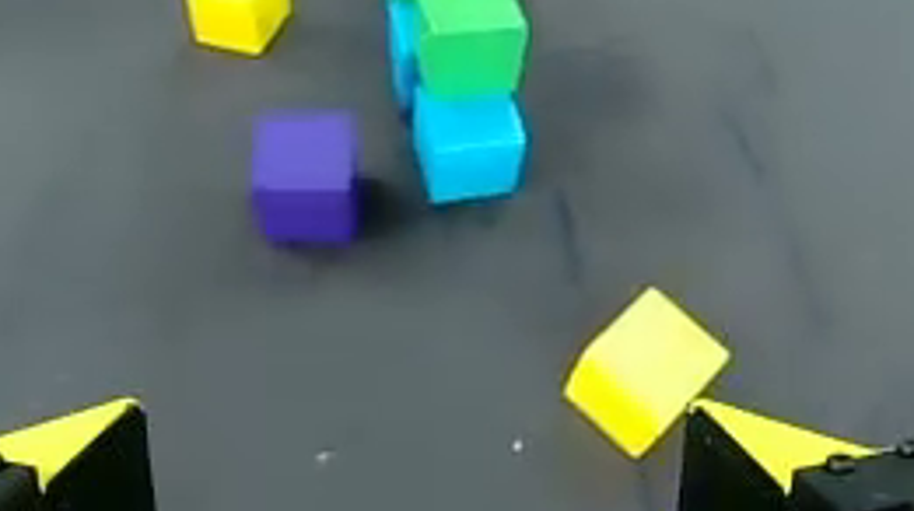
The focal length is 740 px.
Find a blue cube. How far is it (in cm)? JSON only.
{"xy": [471, 141], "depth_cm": 23.2}
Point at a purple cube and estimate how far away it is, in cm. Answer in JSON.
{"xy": [306, 152], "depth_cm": 22.4}
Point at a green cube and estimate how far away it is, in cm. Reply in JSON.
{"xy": [471, 12], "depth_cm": 22.5}
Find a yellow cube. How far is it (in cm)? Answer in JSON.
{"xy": [649, 362], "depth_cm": 18.4}
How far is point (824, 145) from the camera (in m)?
0.278
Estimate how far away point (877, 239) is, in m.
0.248
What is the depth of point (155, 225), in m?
0.239
